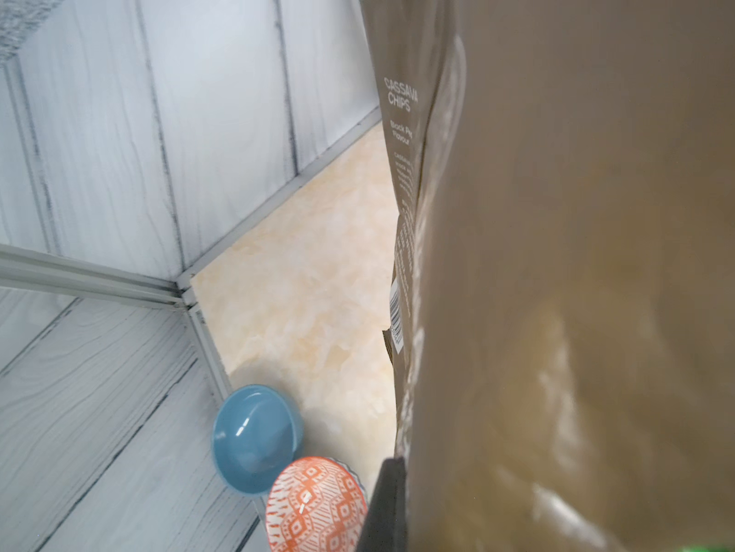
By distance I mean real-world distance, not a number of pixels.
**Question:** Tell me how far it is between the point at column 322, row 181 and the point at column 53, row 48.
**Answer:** Approx. 9.9 inches.

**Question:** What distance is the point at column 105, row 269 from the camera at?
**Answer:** Approx. 17.6 inches.

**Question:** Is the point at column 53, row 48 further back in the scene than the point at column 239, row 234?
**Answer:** No.

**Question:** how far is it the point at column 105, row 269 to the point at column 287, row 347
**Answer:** Approx. 10.5 inches.

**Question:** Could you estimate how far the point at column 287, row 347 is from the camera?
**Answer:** Approx. 16.1 inches.

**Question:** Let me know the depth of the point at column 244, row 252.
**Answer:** Approx. 18.1 inches.

